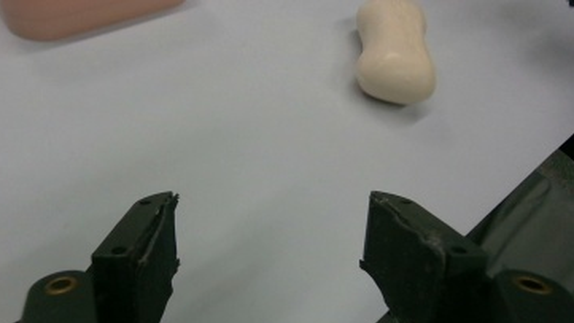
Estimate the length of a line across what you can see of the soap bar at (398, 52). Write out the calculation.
True size: about 4.0 cm
Edges: (363, 52), (428, 52)
Size in pixels = 428 - 363 = 65 px
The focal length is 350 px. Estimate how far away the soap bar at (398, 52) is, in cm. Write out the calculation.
Distance = focal length * true size / size in pixels = 350 * 4.0 / 65 = 21.5 cm
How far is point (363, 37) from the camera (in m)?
0.243
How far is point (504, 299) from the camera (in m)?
0.060
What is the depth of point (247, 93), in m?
0.214
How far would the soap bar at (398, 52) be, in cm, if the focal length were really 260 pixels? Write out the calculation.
Distance = focal length * true size / size in pixels = 260 * 4.0 / 65 = 16.0 cm
